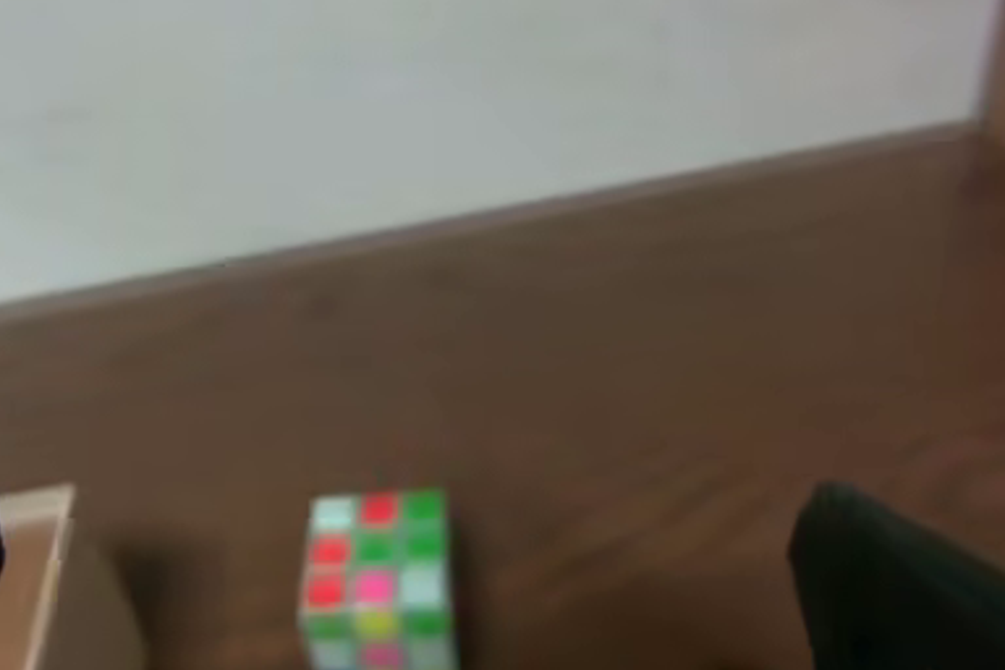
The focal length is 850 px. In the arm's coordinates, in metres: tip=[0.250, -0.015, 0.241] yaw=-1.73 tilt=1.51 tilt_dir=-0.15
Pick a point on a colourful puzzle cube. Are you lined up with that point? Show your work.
Colourful puzzle cube: at (378, 545)
Spot straight below the gripper: below the image
Gap right in the image ~ -0.041 m
Gap up in the image ~ 0.174 m
Image right, in the arm's axes = (cos(yaw), sin(yaw)) = (cos(-1.73), sin(-1.73)) = (-0.159, -0.987)
Image up, in the arm's axes = (-sin(yaw), cos(yaw)) = (0.987, -0.159)
Move = gap right * image right + gap up * image up = -0.041 * (-0.159, -0.987) + 0.174 * (0.987, -0.159) = (0.178, 0.013) m
Target = tip + move = (0.250, -0.015) + (0.178, 0.013) = (0.428, -0.002) m
Length of the move = sqrt(0.178**2 + 0.013**2) = 0.178 m
Lined up (within 0.02 m)? 0.178 >= 0.02, so no
